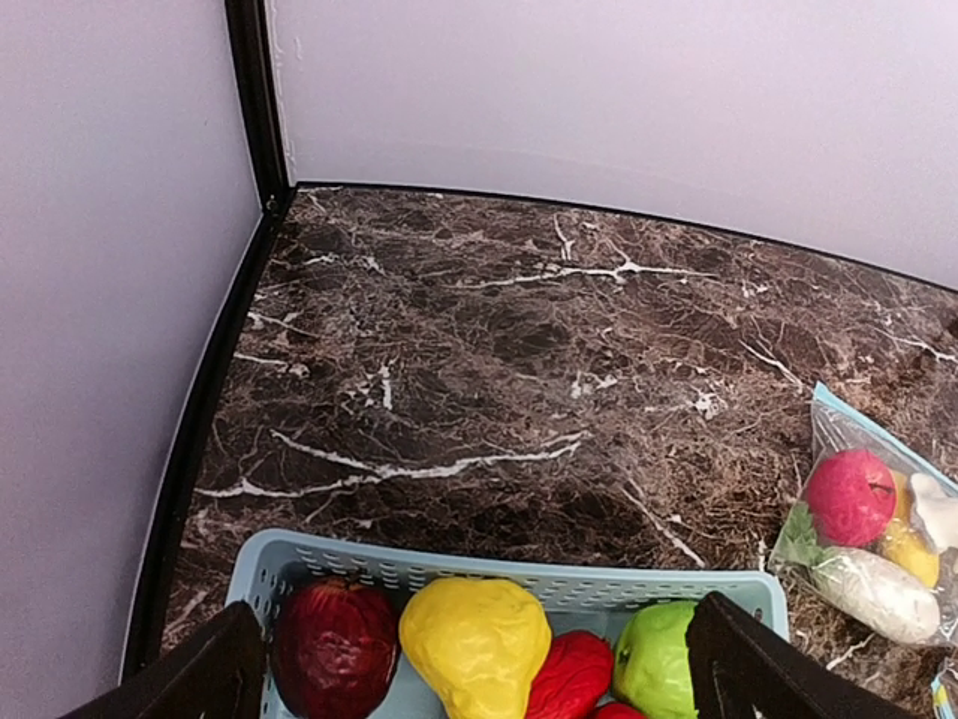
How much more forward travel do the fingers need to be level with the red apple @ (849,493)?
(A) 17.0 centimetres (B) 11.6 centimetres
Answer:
(A)
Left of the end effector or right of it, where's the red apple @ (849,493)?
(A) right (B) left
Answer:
(A)
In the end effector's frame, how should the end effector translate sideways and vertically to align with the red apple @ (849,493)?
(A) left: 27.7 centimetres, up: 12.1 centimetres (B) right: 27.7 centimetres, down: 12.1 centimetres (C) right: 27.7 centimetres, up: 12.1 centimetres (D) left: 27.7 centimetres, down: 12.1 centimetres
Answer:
(B)
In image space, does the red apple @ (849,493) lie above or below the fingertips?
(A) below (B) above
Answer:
(B)
